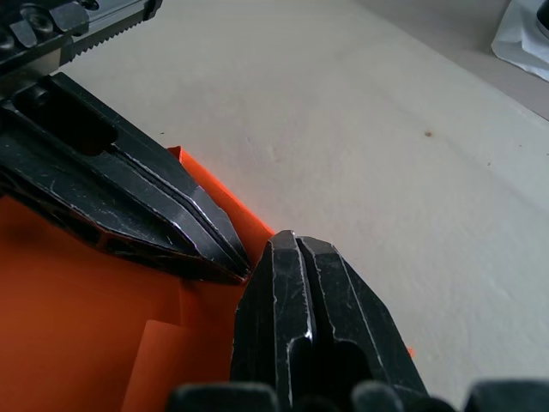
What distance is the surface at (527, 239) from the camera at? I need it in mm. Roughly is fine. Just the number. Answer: 127
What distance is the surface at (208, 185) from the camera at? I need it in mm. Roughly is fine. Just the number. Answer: 121
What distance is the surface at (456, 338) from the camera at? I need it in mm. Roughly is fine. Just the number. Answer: 103
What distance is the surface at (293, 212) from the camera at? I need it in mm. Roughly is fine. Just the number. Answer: 124
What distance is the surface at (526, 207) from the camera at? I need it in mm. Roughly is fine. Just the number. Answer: 135
